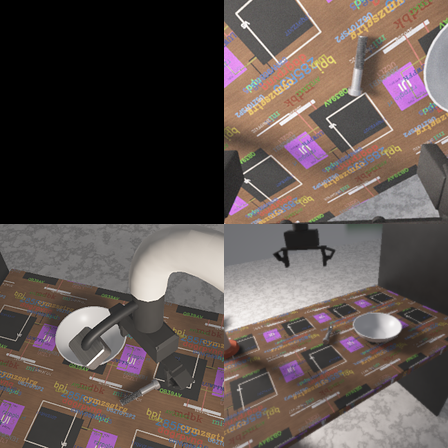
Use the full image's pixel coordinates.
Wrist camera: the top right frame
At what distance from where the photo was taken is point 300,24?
0.343m

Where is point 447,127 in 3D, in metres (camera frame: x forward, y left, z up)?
(0.441, -0.217, -0.030)

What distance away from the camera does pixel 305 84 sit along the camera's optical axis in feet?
1.275

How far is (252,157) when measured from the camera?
45.6 cm

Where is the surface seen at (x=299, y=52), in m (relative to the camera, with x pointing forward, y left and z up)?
(0.363, 0.060, 0.097)

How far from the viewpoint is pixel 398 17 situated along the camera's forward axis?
344 millimetres

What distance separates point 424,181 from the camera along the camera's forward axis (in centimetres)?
13.1

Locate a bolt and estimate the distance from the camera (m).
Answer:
[358, 67], 0.359 m

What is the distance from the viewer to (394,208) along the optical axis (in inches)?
57.96

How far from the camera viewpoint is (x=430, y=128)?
44.0cm

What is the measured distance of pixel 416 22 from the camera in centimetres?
34.9

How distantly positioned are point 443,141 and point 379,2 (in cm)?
29.5
